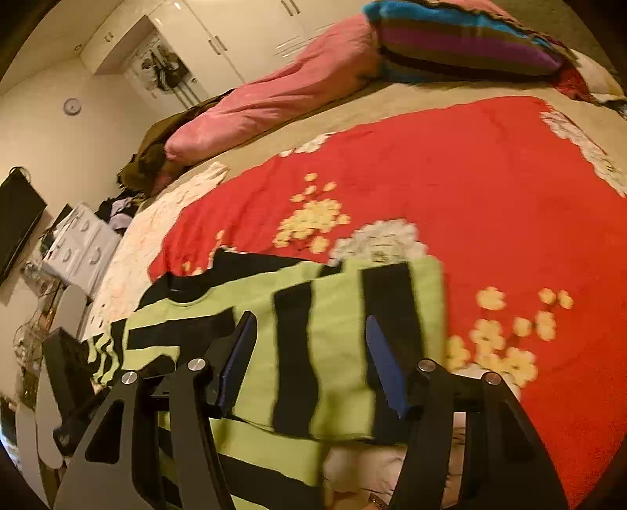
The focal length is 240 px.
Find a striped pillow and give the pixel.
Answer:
[463, 43]

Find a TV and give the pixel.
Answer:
(16, 224)

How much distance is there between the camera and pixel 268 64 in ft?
5.802

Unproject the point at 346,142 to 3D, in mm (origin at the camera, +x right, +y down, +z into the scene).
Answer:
(58, -191, 364)

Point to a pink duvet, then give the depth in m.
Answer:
(274, 102), 0.578 m

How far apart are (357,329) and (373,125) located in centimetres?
35.2

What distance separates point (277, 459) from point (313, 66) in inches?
31.45

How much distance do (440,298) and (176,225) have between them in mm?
517

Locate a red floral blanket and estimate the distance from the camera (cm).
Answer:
(451, 188), 22.9 cm

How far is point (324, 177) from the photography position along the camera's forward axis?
339mm

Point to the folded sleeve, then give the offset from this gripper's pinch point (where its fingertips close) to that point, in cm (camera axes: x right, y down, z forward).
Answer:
(345, 341), offset (2.6, 3.0, 5.2)

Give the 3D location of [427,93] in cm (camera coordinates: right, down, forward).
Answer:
(27.2, -38.7, 41.7)

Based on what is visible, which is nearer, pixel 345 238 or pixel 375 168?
pixel 345 238

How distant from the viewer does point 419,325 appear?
0.157m

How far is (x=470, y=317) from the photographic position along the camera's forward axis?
15.4 cm

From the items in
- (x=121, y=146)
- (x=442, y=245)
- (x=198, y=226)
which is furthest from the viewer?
(x=121, y=146)

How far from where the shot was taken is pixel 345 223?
10.79 inches

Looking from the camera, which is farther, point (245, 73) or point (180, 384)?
point (245, 73)

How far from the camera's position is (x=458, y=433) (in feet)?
0.345

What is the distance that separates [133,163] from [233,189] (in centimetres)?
80.2

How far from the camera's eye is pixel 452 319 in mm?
161

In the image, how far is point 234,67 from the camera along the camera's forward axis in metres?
1.739
